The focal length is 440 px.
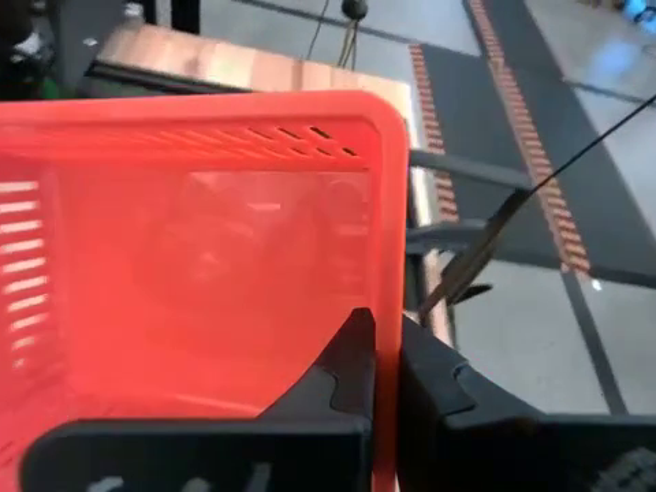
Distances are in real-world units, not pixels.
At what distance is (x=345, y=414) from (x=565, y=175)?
2197mm

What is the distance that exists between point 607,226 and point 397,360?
2070 mm

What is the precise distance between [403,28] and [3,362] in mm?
2657

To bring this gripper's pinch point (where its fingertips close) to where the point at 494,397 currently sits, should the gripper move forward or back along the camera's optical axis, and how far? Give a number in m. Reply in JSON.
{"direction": "back", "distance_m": 0.046}

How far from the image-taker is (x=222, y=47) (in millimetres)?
524

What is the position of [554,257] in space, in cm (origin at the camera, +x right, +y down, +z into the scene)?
(84.2, 4.3, 161.4)

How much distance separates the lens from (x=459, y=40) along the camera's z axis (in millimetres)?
2507

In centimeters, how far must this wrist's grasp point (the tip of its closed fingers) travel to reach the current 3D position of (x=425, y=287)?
25.9

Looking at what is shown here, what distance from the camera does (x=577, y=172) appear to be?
198.6 cm

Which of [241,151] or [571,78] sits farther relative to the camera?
[571,78]

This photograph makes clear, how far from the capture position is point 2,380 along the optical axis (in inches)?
6.73

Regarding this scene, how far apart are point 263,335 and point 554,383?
4.459 ft

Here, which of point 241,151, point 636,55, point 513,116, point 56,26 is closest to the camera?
point 241,151

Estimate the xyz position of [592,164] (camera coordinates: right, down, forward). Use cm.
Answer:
(125.6, -38.6, 205.3)

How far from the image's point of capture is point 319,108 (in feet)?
0.259

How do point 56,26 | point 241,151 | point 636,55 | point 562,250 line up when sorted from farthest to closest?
point 636,55, point 562,250, point 56,26, point 241,151

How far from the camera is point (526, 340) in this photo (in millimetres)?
1357

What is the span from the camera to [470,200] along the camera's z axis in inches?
64.65

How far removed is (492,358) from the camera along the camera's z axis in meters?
1.286

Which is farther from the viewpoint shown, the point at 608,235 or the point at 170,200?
the point at 608,235

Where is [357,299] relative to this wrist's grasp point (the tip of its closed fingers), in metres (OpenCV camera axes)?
(-0.002, 0.001, 0.059)

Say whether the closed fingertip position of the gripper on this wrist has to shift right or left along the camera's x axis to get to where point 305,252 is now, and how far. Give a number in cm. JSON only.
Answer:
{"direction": "left", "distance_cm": 2.2}

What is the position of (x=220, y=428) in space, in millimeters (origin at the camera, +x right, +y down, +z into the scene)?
(-8, 14, 35)

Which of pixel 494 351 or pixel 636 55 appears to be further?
pixel 636 55

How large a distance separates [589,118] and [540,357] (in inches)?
62.38

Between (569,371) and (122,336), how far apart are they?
4.727 feet

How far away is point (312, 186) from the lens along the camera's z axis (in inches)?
6.44
